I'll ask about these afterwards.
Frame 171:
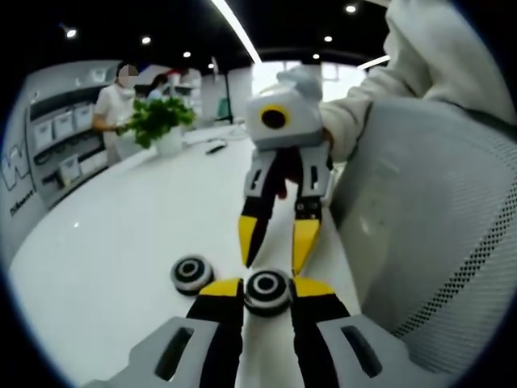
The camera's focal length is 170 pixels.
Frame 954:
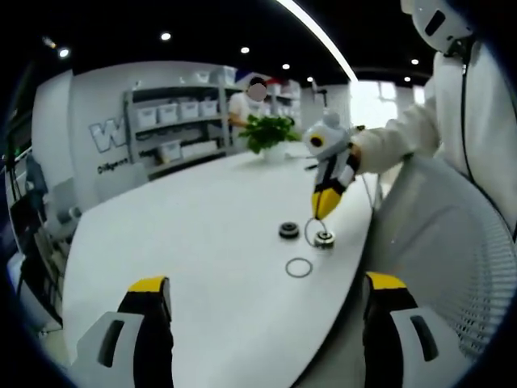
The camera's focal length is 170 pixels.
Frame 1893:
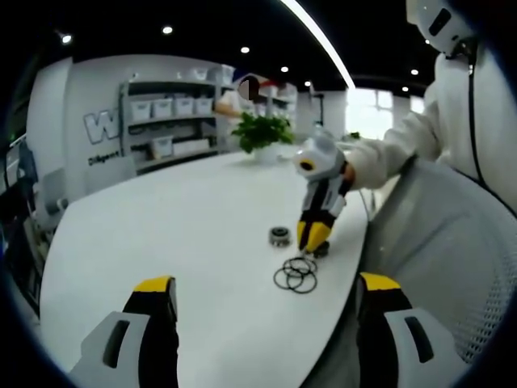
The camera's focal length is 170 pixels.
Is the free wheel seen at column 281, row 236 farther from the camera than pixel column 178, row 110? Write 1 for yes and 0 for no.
0

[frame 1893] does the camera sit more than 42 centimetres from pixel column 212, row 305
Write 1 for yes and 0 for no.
0

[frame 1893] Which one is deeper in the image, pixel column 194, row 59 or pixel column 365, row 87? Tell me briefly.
Pixel column 365, row 87, it's more distant.

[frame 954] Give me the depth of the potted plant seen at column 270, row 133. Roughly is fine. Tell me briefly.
It's roughly 91 centimetres from the lens.

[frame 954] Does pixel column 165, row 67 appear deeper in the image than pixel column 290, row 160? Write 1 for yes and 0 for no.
1

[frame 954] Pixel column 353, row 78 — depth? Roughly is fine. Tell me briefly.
Roughly 356 centimetres.

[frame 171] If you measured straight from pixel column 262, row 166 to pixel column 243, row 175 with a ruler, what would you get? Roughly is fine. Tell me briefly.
Straight line: 20 centimetres.

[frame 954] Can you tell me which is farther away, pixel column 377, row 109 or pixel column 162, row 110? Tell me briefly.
Probably pixel column 377, row 109.

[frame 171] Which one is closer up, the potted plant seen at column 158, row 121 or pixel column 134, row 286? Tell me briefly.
Pixel column 134, row 286 is nearer.

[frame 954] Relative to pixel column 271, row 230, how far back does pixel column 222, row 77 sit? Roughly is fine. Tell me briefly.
by 192 centimetres

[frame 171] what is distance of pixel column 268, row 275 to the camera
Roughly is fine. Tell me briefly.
Roughly 13 centimetres.

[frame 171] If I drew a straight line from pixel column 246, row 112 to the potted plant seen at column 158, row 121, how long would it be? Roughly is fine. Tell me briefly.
66 centimetres

